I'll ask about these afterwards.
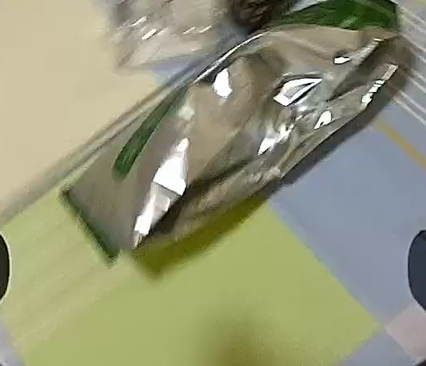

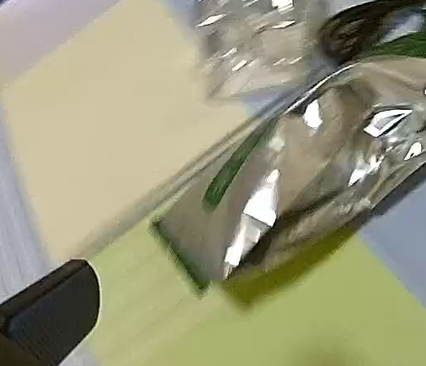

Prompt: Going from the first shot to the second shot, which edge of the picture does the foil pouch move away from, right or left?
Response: left

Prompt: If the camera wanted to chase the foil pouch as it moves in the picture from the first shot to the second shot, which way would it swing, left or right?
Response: right

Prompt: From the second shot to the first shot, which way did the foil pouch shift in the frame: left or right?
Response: left

